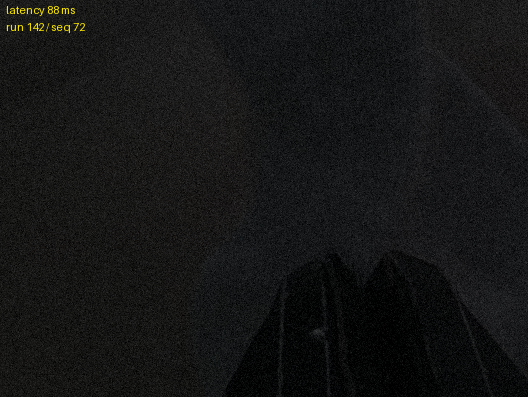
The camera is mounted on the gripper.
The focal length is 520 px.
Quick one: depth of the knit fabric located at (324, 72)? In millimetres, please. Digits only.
93
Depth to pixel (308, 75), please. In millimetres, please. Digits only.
96
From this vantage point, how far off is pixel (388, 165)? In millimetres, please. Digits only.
86
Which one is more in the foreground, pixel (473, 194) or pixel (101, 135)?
pixel (473, 194)
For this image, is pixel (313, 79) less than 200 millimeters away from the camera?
Yes
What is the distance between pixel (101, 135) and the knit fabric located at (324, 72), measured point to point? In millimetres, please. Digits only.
153
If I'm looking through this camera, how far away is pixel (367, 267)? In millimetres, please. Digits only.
82
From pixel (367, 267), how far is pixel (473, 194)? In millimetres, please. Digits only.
75
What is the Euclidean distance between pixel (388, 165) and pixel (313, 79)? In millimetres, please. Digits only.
22
